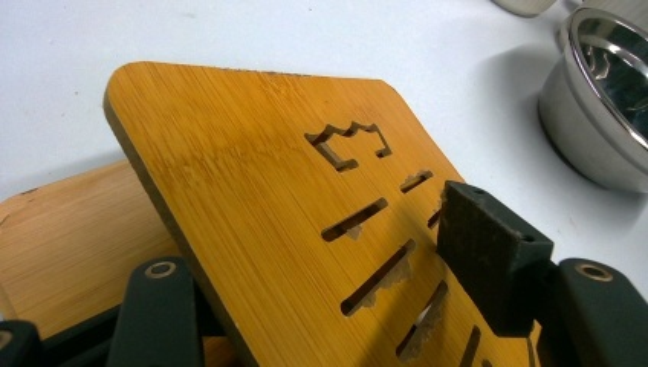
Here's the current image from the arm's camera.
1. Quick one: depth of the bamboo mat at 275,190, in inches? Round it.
Roughly 3 in.
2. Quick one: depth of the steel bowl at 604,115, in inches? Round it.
Roughly 6 in.
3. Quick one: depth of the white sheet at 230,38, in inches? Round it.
Roughly 6 in.
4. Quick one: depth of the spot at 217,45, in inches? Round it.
Roughly 6 in.
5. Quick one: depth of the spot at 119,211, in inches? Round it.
Roughly 4 in.
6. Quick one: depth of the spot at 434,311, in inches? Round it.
Roughly 3 in.
